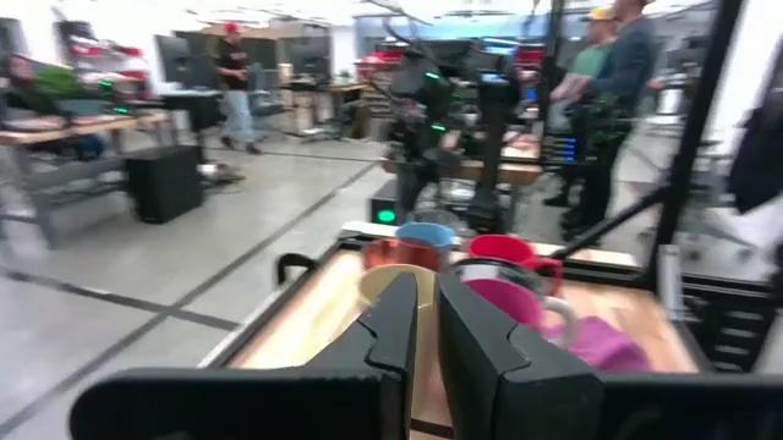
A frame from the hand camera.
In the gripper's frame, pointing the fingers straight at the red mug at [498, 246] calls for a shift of 12cm right and 14cm down.
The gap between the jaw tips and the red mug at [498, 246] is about 41cm.
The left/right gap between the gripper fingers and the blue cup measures 4cm right.
